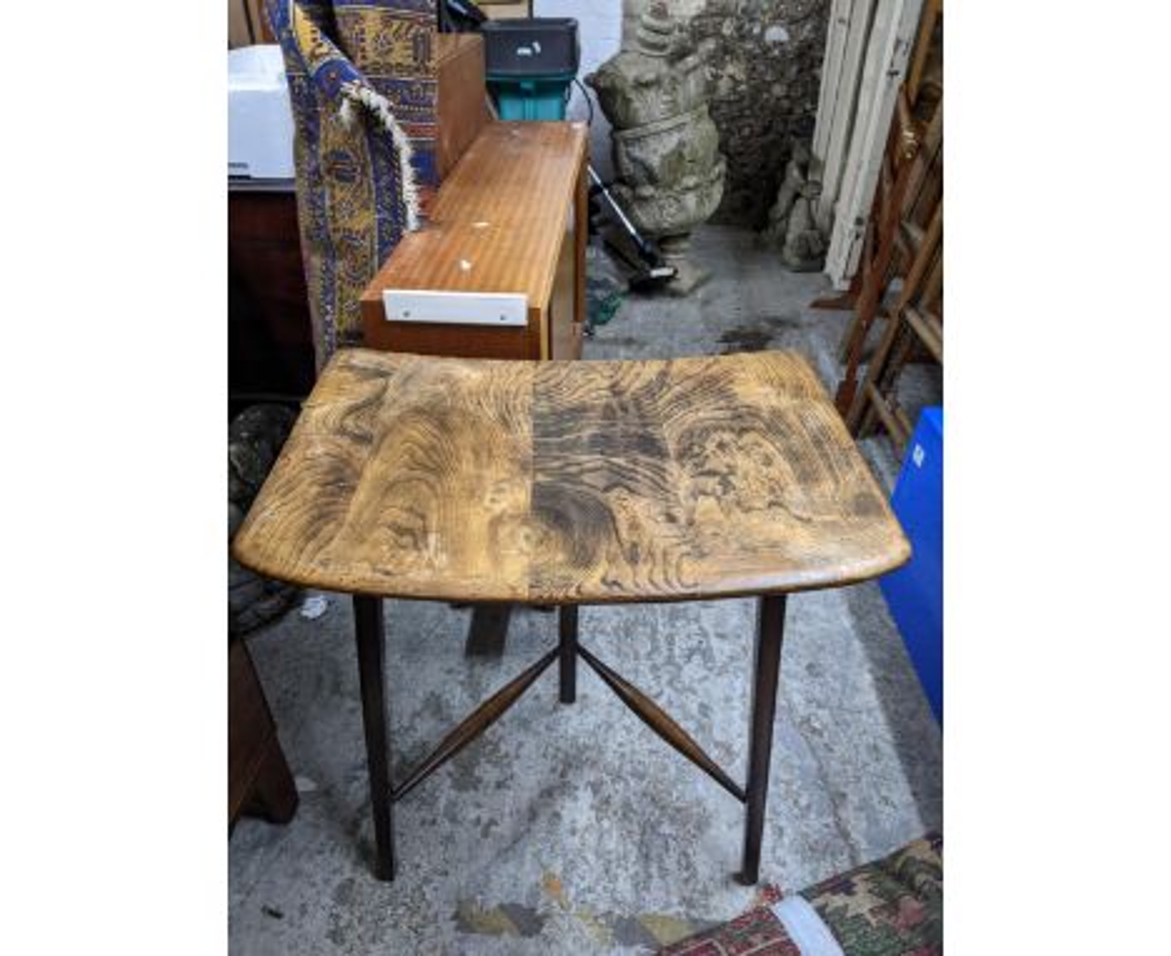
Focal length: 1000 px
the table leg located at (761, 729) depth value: 1.46 m
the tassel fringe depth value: 1.72 m
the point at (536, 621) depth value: 2.22 m
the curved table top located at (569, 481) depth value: 1.19 m
